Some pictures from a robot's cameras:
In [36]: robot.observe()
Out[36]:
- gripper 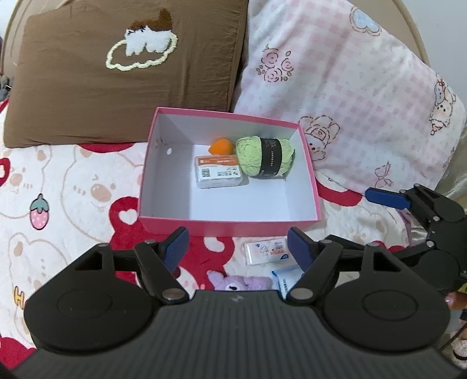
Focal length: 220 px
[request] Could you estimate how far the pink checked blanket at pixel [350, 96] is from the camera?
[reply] 344 mm
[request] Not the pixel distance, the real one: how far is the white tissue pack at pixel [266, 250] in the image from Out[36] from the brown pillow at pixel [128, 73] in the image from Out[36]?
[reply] 421 mm
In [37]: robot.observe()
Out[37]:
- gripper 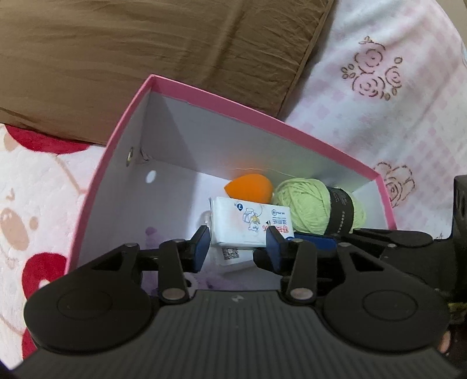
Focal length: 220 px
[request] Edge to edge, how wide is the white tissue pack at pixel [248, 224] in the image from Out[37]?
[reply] 41 mm
